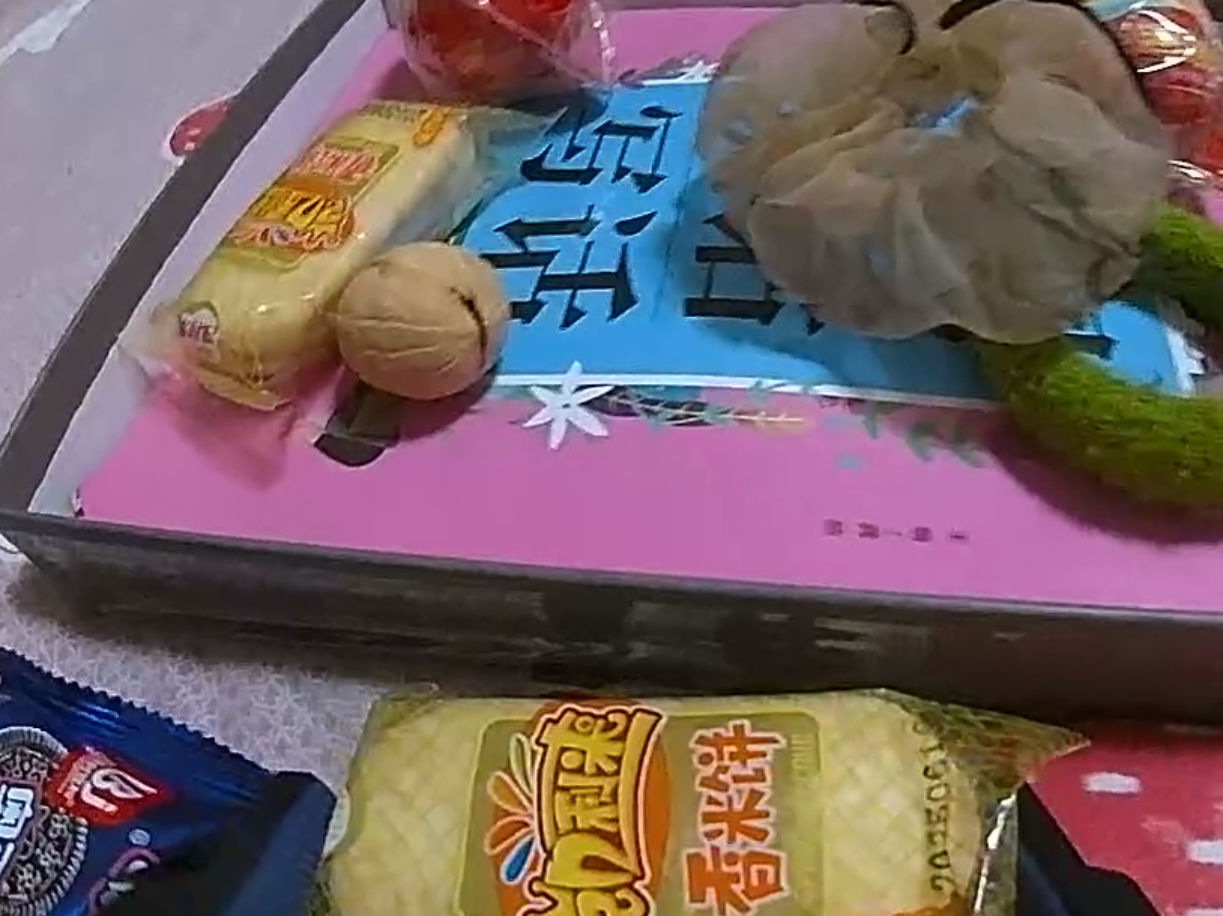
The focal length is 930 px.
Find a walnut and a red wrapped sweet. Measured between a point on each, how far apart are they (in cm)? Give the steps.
Walnut: pixel (419, 316), depth ≈ 15.8 cm
Red wrapped sweet: pixel (495, 3), depth ≈ 20.0 cm
Offset in the image plane ≈ 9.3 cm
Depth offset = 20.0 − 15.8 = 4.2 cm
Straight-line distance = √(offset in the image plane² + depth offset²) = √(9.3² + 4.2²) = 10.2 cm
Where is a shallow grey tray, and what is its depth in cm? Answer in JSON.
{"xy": [661, 613], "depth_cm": 12.3}
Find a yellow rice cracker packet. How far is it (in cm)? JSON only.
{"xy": [661, 865], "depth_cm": 9.7}
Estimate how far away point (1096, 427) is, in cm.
13.8
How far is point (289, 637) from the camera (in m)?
0.15
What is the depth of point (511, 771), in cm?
10.7
